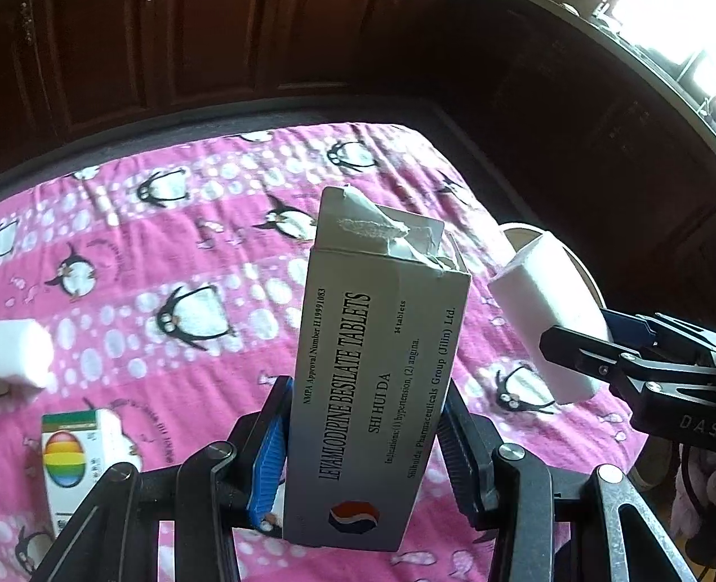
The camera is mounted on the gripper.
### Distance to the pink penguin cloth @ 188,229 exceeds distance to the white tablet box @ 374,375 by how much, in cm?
Roughly 16.3 cm.

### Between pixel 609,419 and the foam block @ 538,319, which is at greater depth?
Pixel 609,419.

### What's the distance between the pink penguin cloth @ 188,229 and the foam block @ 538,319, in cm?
Roughly 26.0 cm.

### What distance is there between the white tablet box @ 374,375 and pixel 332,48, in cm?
Roughly 134.8 cm.

